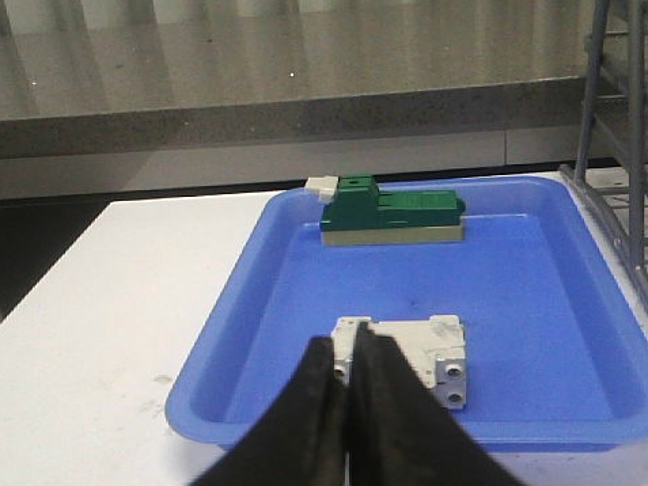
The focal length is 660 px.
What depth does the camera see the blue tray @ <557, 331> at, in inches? 16.5 inches
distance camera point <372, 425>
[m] 0.090 metres
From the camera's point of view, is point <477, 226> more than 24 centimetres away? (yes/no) yes
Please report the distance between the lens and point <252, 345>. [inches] 17.5 inches
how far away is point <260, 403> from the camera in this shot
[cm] 39.3 centimetres
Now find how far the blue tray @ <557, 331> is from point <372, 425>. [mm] 360 millimetres
